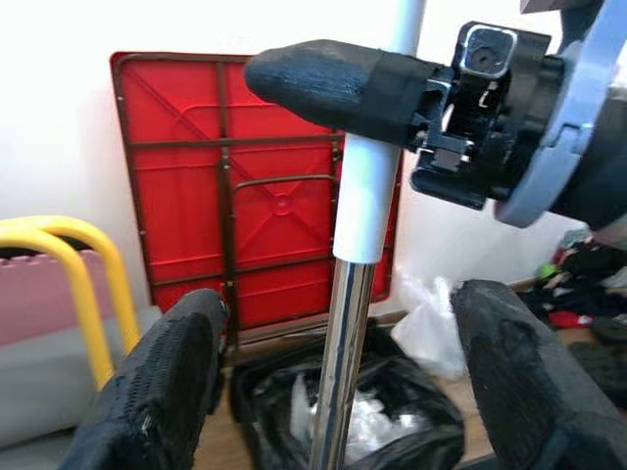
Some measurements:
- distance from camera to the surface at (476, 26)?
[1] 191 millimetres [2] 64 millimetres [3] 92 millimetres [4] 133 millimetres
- [4]
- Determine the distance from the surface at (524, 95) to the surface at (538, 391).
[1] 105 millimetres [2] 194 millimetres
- [1]
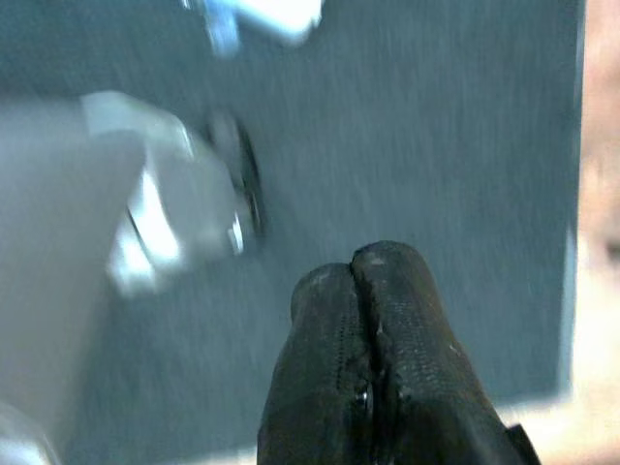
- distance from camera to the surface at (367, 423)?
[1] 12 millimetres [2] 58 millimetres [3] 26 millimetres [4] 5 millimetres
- [2]
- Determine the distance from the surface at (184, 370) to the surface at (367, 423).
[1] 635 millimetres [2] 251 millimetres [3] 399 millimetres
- [1]
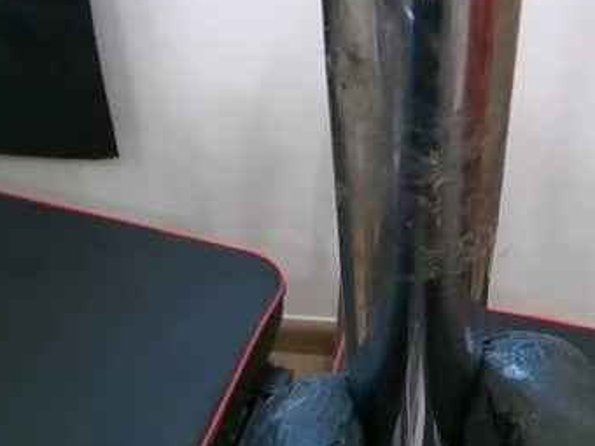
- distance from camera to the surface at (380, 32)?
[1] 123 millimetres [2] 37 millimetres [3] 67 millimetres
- [3]
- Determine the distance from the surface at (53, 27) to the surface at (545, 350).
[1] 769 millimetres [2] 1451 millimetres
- [1]
